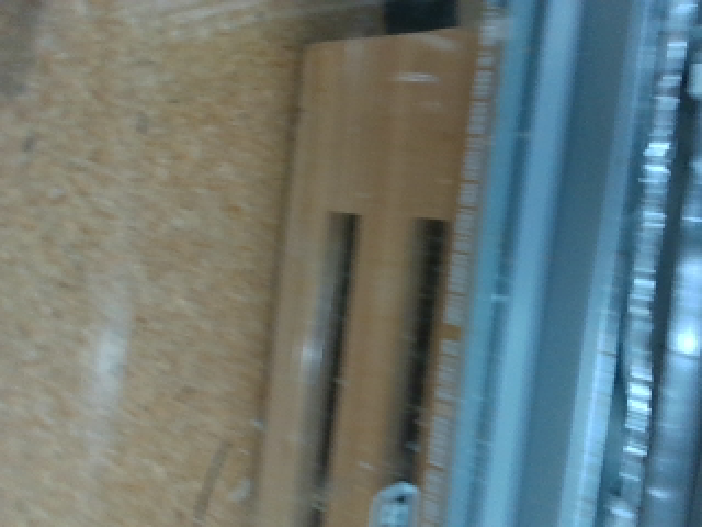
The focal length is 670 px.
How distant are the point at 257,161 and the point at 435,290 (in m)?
0.06

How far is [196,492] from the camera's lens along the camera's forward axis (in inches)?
6.55

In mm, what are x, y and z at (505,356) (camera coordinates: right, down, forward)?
(30, 20, 139)

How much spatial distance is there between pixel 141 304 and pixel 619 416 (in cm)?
10.6

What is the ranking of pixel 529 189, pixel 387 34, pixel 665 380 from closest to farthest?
pixel 529 189 < pixel 387 34 < pixel 665 380

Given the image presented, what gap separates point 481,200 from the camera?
130 millimetres

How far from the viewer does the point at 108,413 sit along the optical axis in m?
0.14

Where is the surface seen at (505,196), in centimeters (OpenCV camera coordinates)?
(2.9, -1.3, 13.3)

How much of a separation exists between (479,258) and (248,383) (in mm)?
77

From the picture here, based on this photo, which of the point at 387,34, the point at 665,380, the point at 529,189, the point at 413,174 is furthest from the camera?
the point at 665,380

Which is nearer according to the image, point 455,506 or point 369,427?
point 455,506

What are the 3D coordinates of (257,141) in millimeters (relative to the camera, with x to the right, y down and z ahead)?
(-26, -29, 166)

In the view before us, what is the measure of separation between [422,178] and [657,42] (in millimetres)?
55

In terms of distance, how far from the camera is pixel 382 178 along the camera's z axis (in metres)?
0.16

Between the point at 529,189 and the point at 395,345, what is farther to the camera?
the point at 395,345

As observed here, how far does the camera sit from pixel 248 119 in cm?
16.3

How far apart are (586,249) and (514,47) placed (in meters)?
0.04

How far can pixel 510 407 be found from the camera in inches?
5.58

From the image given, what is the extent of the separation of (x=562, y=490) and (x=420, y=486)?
32mm

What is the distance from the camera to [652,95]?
0.14 m

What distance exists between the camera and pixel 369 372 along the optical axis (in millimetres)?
165

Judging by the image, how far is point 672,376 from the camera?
23.6 centimetres

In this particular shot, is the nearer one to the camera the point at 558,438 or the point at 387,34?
the point at 558,438
